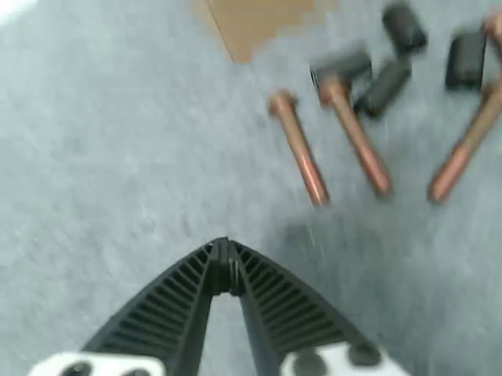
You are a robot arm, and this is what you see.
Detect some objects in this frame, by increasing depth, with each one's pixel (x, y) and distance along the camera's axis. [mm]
1. copper bolt: [488, 113]; 186 mm
2. black cylinder: [465, 66]; 194 mm
3. copper bolt: [492, 25]; 202 mm
4. black cylinder: [394, 75]; 203 mm
5. copper bolt: [333, 92]; 211 mm
6. black cylinder: [347, 66]; 214 mm
7. black cylinder: [403, 27]; 215 mm
8. copper bolt: [281, 104]; 219 mm
9. brown cardboard piece: [243, 27]; 240 mm

